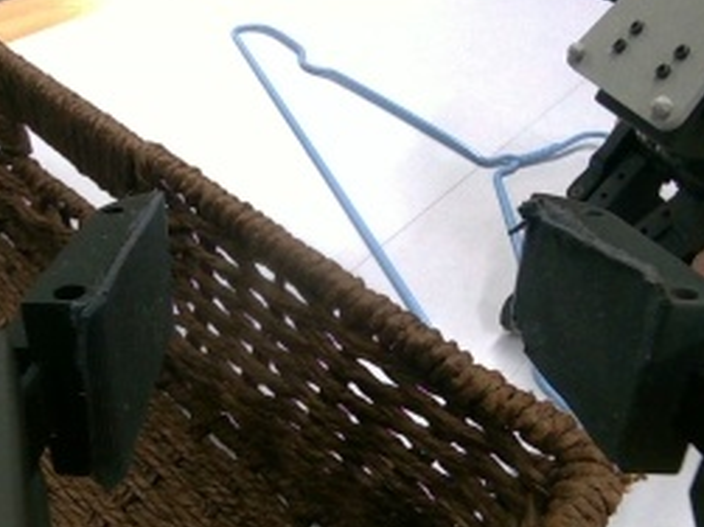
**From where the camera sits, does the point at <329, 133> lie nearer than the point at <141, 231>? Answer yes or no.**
No

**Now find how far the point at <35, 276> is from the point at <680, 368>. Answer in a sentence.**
In the real scene, the point at <680, 368> and the point at <35, 276> are separated by 269 mm, point to point.

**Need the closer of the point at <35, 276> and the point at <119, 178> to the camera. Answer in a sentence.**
In this photo, of the point at <35, 276> and the point at <119, 178>, the one closer to the camera is the point at <119, 178>.

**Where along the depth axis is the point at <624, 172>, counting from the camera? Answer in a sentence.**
The point at <624, 172> is at a depth of 268 mm.

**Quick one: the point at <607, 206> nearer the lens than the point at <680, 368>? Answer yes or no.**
No

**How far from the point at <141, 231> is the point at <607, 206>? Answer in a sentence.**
The estimated distance from the point at <141, 231> to the point at <607, 206> is 225 mm.

